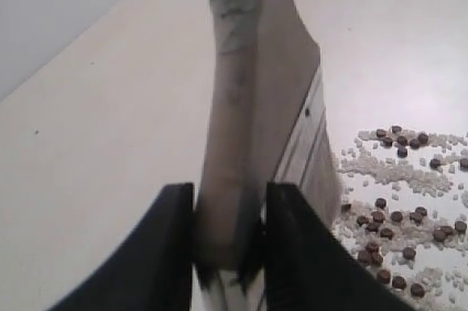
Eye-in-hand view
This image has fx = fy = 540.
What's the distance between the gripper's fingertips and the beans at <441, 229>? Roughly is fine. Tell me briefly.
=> Around 27cm to the beans at <441, 229>.
